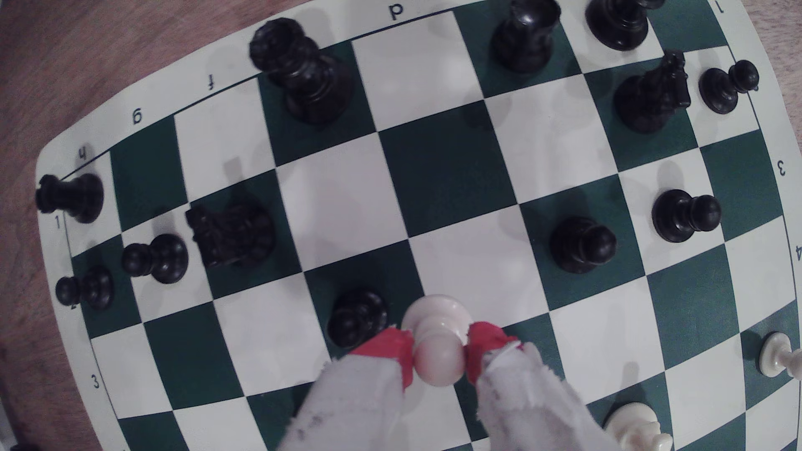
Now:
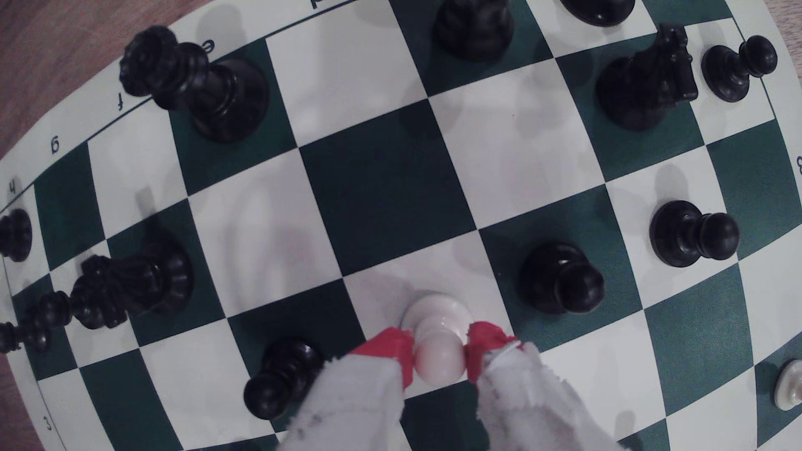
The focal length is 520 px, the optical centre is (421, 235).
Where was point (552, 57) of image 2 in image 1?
[580, 72]
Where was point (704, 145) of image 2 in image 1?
[698, 147]
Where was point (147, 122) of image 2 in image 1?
[238, 102]
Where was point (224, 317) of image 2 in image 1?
[301, 271]
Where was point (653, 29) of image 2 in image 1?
[661, 54]
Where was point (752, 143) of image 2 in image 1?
[739, 148]
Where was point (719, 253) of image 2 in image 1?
[705, 225]
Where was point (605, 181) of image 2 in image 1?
[618, 171]
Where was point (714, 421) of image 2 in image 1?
[707, 379]
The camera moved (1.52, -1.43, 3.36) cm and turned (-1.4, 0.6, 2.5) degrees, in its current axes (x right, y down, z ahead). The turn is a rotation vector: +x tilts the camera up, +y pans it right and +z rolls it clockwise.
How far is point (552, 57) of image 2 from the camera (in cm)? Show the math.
In image 1: (580, 72)
Lens distortion: too large to triangulate
Depth ≈ 13.1 cm
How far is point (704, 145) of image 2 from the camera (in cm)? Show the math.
In image 1: (698, 147)
Lens distortion: too large to triangulate
Depth ≈ 12.9 cm
